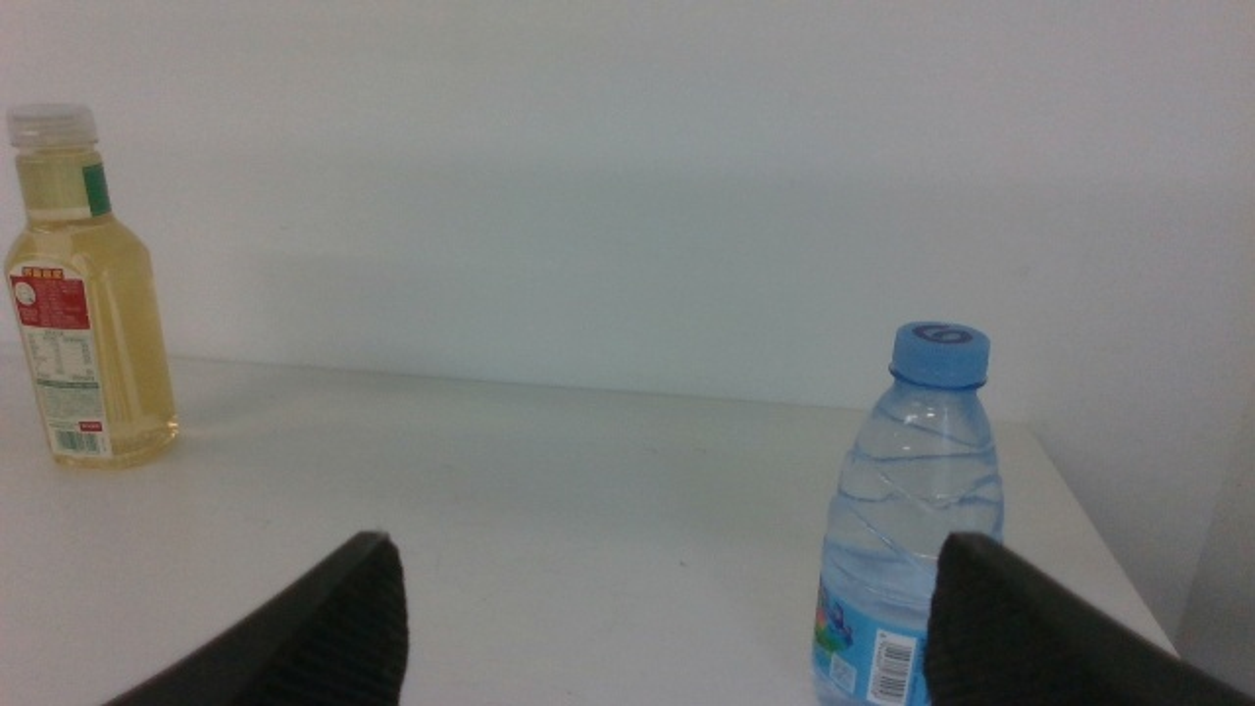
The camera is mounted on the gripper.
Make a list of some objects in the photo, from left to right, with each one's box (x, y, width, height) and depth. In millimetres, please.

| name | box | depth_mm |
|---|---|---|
| yellow liquid bottle | [6, 104, 172, 365] | 490 |
| clear plastic water bottle | [814, 322, 190, 384] | 312 |

